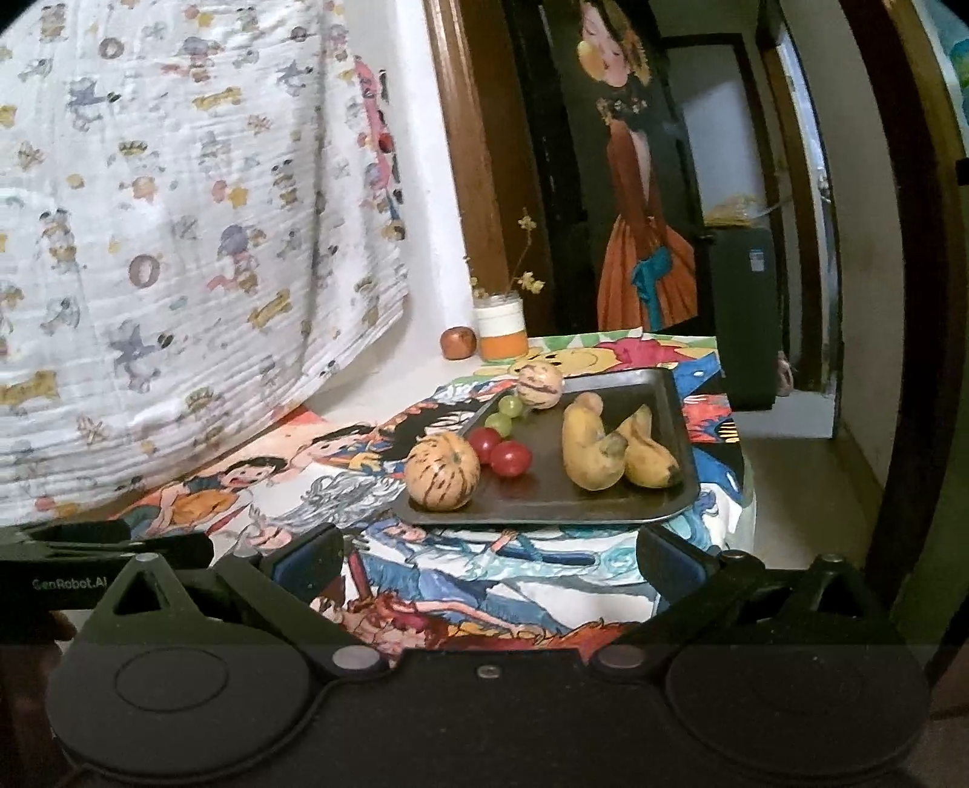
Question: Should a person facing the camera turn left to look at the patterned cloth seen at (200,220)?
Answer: no

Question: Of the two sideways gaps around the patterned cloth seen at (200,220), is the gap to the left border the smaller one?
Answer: yes

